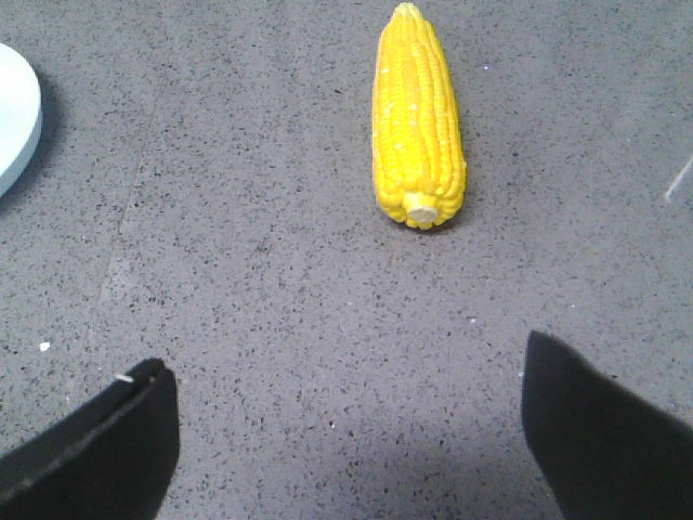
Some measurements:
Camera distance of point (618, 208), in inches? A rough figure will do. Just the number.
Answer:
12
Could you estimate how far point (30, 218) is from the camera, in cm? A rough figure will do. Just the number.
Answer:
31
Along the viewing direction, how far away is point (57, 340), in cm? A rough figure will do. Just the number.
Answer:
27
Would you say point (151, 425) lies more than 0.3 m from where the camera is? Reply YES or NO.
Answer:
NO
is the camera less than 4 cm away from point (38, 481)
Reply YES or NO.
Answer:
NO
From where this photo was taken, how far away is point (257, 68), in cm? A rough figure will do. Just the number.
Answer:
38
